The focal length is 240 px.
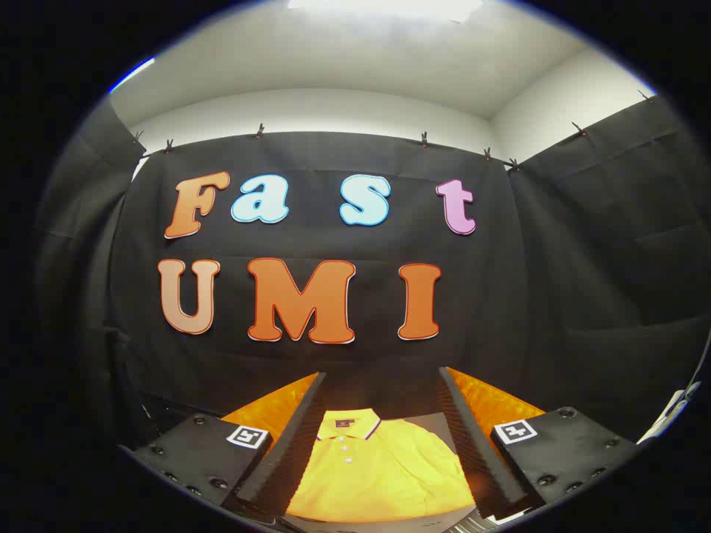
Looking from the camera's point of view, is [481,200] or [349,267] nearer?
[349,267]

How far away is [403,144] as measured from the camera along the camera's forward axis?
3.309 feet

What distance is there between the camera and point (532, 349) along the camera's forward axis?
78.2cm

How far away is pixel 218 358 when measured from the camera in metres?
0.730

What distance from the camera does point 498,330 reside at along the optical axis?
0.831m

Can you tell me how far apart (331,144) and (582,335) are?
4.612 ft

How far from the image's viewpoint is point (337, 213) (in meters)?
0.878

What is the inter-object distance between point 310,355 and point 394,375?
30.7cm

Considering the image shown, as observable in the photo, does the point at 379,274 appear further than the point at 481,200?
No

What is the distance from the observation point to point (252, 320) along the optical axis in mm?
764

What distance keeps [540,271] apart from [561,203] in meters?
0.383

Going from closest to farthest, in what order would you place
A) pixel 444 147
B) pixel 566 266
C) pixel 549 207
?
pixel 566 266 → pixel 549 207 → pixel 444 147

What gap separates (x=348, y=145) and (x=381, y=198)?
1.180ft

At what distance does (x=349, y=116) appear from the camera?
1780 millimetres

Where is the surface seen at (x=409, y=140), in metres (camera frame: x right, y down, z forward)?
(0.247, -0.718, 1.023)

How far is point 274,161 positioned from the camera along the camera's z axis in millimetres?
919

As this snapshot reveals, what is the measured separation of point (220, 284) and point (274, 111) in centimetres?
198.1

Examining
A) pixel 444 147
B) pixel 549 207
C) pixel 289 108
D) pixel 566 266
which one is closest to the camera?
pixel 566 266

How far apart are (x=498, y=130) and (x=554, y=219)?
1861mm

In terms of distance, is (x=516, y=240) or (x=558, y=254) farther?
(x=516, y=240)

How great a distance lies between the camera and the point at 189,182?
2.812 ft

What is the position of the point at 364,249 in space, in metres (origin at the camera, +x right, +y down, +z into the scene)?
(0.032, -0.067, 0.851)

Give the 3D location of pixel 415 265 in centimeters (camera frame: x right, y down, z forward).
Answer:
(21.4, -0.6, 85.8)
